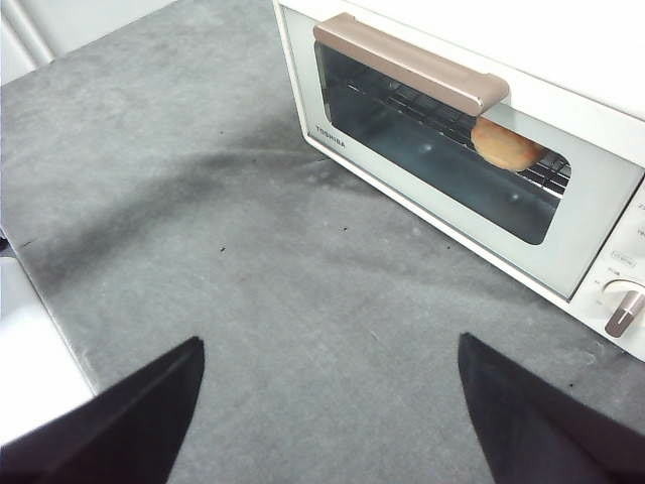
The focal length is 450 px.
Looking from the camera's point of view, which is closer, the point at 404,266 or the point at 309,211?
the point at 404,266

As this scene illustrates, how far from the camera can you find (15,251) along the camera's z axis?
1.588ft

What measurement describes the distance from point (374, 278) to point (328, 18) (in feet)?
0.714

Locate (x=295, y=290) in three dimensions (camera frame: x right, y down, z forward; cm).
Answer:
(-3.2, 4.6, 41.3)

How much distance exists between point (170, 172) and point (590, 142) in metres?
0.433

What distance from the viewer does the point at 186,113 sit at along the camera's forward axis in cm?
59.1

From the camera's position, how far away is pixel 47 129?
0.608 meters

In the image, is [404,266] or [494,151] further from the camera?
[404,266]

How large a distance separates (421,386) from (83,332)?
30.4 centimetres

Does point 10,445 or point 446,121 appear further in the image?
point 446,121

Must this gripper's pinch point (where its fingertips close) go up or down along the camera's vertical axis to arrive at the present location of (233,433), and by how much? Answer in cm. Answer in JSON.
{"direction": "down", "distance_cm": 11.7}

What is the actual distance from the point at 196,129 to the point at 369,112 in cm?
22.8

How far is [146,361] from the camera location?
0.391 m

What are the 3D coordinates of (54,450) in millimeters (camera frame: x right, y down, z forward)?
(-43, 33, 71)

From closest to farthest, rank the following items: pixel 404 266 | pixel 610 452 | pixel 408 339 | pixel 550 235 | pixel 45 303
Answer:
pixel 610 452, pixel 550 235, pixel 408 339, pixel 404 266, pixel 45 303

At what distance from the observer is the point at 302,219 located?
0.463 meters

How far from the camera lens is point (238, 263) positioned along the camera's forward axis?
17.33 inches

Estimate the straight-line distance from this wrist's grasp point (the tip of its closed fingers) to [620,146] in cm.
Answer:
18.9

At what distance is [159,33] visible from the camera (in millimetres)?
724

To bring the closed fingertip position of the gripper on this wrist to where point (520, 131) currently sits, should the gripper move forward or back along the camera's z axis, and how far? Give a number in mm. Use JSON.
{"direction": "forward", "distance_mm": 145}

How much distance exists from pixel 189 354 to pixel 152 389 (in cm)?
1.7

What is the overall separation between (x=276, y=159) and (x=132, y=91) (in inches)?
10.64

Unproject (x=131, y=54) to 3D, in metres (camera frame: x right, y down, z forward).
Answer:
(-0.303, -0.283, 0.696)

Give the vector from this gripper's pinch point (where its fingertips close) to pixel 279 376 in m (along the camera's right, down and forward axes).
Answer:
(-0.042, 0.081, 0.245)

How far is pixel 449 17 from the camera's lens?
0.883 ft

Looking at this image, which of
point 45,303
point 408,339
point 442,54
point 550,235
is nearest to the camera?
point 442,54

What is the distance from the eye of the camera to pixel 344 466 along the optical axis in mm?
323
